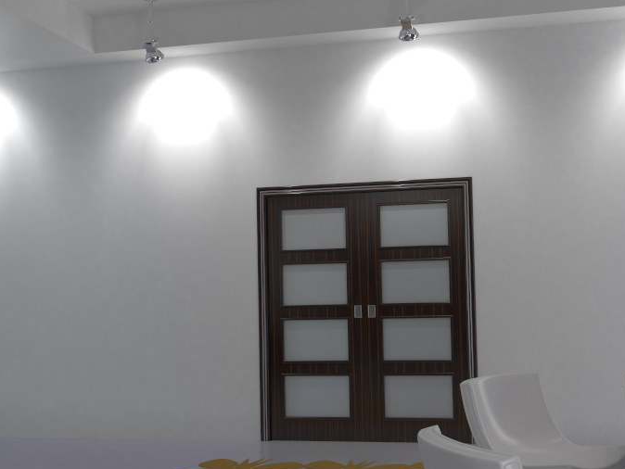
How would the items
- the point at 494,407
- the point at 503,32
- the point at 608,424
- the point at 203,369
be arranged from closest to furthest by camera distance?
1. the point at 494,407
2. the point at 608,424
3. the point at 503,32
4. the point at 203,369

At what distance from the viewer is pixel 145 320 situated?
23.0 ft

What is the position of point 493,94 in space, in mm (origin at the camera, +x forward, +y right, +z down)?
(6332, 1409, -1092)

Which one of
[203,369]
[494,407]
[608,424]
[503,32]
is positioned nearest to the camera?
[494,407]

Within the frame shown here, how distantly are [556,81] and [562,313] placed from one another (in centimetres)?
178

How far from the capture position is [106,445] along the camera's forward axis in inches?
265

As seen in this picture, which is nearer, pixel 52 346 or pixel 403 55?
pixel 403 55

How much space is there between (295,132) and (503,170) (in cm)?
171

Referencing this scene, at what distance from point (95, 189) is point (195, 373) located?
1814 millimetres

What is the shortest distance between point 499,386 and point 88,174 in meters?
4.70

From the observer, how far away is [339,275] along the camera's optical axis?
21.7 feet

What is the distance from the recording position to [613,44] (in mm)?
6109

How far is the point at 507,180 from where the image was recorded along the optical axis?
626 cm

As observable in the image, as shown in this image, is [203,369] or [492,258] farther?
[203,369]

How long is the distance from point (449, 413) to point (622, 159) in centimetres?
234

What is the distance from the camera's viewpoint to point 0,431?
288 inches

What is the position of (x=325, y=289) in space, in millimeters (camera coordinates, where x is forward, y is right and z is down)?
(6640, 103, 446)

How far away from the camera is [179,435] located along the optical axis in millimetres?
6865

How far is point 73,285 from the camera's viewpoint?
7.21m

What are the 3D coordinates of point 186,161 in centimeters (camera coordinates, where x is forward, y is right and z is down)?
(699, -105, -61)

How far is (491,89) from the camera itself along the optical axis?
6.34 metres

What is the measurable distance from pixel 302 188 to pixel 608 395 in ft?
9.39

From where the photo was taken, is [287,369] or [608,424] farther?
[287,369]
